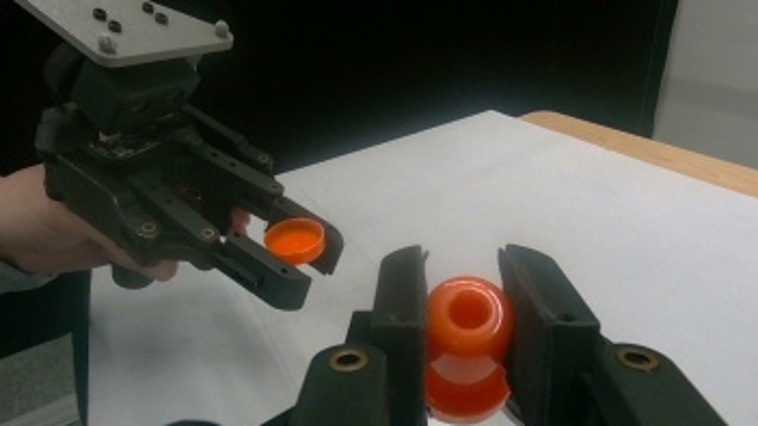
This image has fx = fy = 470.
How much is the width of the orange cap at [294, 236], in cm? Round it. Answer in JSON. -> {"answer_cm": 3}
